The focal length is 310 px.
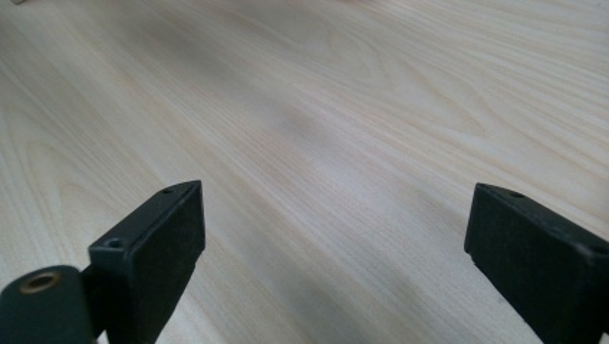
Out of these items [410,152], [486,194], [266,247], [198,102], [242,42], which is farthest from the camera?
[242,42]

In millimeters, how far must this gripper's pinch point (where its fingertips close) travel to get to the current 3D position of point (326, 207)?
36

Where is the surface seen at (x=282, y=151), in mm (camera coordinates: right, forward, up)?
(-11, 165, 11)

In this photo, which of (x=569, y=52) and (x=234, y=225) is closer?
(x=234, y=225)

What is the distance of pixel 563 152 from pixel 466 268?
84 mm

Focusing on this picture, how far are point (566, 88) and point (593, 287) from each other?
0.166m

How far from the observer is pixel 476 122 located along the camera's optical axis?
16.7 centimetres

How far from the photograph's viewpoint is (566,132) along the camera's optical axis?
0.160 metres

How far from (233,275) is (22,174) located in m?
0.135

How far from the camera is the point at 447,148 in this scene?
160 mm

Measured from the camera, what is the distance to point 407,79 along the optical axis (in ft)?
0.611

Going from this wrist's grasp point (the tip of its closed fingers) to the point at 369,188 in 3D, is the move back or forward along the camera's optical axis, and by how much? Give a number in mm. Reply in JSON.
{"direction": "forward", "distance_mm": 38}

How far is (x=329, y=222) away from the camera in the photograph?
0.143m

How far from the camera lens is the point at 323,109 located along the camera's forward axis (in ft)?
0.584

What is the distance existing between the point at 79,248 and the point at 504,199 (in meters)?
0.171

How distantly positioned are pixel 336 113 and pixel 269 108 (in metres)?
0.039

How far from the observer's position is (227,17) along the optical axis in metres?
0.230

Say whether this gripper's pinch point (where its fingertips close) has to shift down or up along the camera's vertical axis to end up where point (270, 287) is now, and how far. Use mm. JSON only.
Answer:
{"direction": "down", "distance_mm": 42}

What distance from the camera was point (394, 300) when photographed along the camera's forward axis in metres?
0.124

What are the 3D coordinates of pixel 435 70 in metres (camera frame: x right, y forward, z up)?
(0.080, 0.189, 0.061)

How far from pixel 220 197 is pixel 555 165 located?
0.164 metres

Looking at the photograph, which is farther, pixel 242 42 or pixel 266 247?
pixel 242 42

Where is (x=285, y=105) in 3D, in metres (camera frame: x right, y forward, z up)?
(-0.011, 0.182, 0.039)

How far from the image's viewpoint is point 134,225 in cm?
6.8

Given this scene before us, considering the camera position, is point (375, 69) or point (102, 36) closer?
point (375, 69)

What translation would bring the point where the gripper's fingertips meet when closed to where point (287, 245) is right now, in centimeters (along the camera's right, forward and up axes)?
(-1.6, 2.7, -2.6)

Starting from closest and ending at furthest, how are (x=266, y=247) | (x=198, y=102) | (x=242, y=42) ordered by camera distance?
(x=266, y=247) → (x=198, y=102) → (x=242, y=42)
